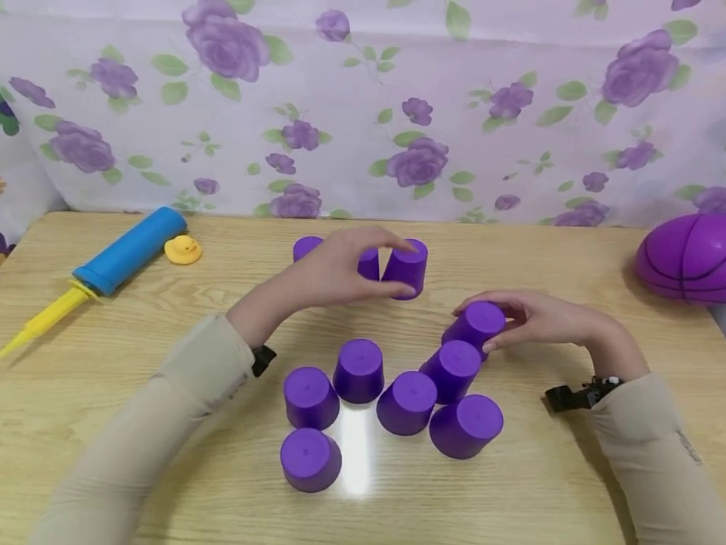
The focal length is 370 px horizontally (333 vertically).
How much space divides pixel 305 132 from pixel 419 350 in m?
0.348

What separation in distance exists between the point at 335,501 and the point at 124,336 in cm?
33.1

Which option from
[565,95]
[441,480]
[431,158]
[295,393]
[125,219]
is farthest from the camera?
[125,219]

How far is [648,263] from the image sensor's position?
20.03 inches

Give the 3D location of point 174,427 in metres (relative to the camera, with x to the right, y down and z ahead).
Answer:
(-0.142, 0.130, 0.276)

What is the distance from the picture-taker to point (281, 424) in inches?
16.34

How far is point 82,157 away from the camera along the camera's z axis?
0.501 metres

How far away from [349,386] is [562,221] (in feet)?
1.549

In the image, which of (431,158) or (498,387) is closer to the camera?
(498,387)

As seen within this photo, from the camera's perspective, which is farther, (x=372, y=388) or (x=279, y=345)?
(x=279, y=345)

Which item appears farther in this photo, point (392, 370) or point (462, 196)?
point (462, 196)

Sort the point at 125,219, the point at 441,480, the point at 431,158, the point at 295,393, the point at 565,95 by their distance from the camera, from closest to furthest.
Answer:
the point at 295,393, the point at 441,480, the point at 565,95, the point at 431,158, the point at 125,219

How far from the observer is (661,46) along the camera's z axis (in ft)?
1.332

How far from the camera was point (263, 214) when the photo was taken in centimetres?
59.6

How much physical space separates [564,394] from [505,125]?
0.366 m

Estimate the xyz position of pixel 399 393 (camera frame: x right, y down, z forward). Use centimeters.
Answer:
(3.5, 12.9, 35.5)

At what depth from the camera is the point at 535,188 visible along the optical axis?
0.563 m

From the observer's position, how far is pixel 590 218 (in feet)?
2.034

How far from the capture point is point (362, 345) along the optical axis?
0.375 m

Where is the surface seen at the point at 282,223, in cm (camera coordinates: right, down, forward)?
(-13.1, -8.9, 59.9)

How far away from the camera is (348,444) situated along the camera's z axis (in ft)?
1.317

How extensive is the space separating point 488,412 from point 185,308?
396 mm

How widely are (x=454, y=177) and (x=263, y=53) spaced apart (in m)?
0.302
